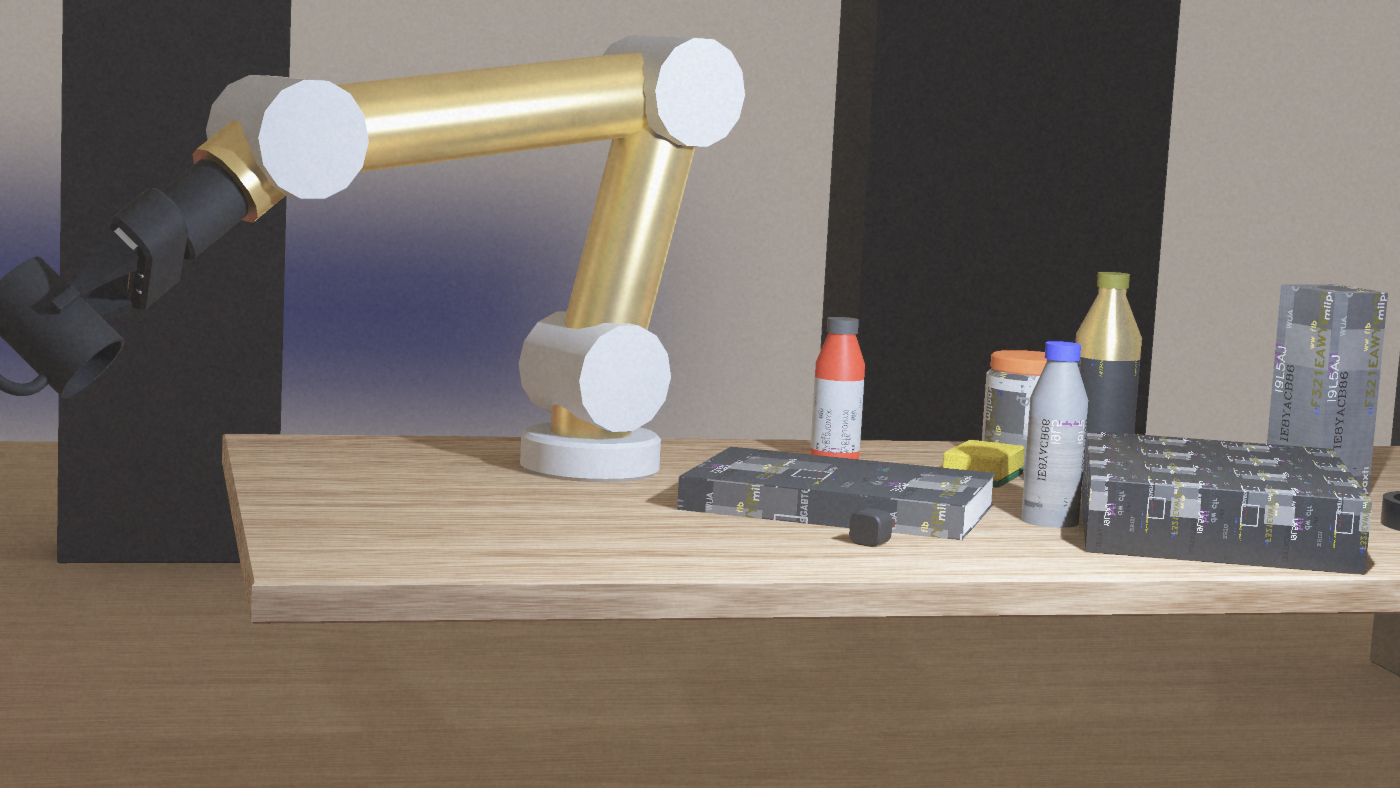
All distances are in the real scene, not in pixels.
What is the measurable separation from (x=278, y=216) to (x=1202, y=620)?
2107 mm

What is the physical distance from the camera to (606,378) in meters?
2.041

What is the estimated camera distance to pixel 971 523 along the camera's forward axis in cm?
193.5

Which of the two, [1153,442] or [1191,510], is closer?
[1191,510]

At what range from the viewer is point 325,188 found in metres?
1.875

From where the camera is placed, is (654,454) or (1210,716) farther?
(1210,716)

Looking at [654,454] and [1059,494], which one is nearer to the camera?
[1059,494]

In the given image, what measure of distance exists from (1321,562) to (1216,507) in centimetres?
9.4

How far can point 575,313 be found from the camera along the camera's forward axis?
2.072 meters

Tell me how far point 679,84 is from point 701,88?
2.4cm

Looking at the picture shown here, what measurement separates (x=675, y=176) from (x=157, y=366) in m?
2.905

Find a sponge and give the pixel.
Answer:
(987, 459)

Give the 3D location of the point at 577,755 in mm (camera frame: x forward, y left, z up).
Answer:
(3664, 196, -579)

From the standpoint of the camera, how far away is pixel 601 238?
206.5 centimetres

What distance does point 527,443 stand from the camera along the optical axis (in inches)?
81.67

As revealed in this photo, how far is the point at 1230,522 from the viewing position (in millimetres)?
1838

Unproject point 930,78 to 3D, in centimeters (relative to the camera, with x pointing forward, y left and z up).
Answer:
(488.4, -49.2, 67.3)

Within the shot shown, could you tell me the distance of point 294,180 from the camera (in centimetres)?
185.8
